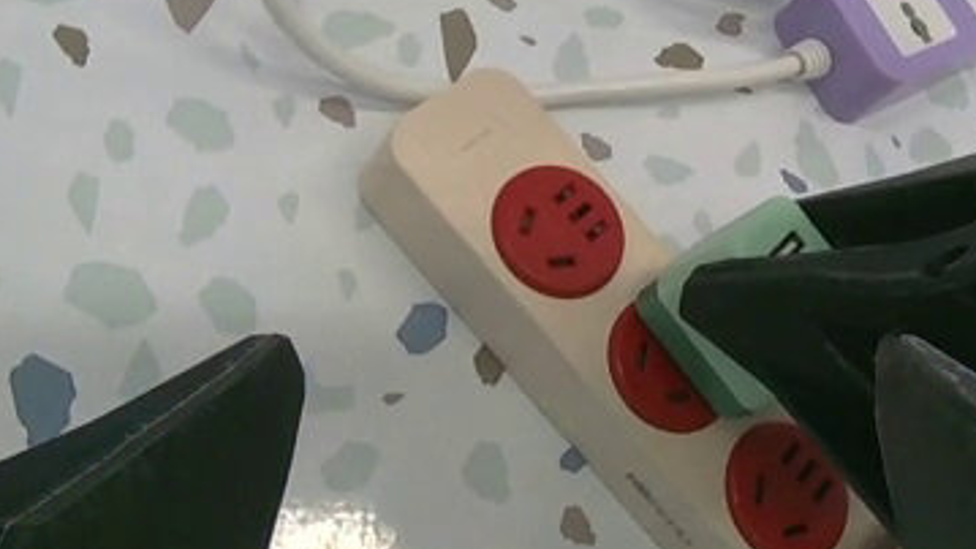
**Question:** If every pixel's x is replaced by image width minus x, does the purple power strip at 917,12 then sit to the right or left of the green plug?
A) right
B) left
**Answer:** B

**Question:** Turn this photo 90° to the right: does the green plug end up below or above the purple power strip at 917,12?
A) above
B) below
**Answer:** A

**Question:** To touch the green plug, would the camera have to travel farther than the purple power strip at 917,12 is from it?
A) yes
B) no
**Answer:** B

